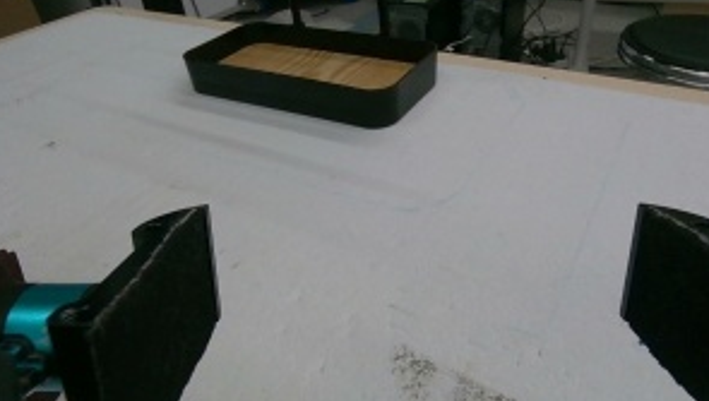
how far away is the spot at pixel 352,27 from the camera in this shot ~104.7in
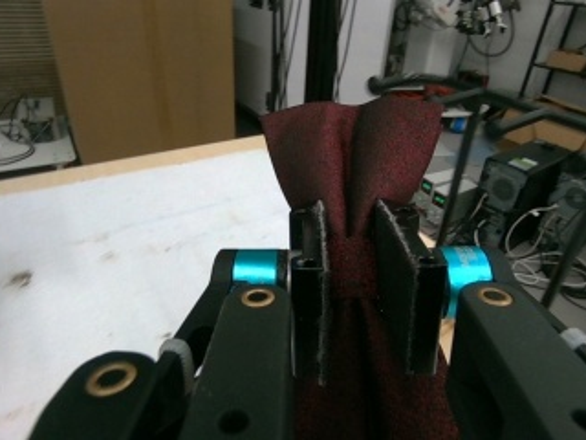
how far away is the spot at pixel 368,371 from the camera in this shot ~3.8in
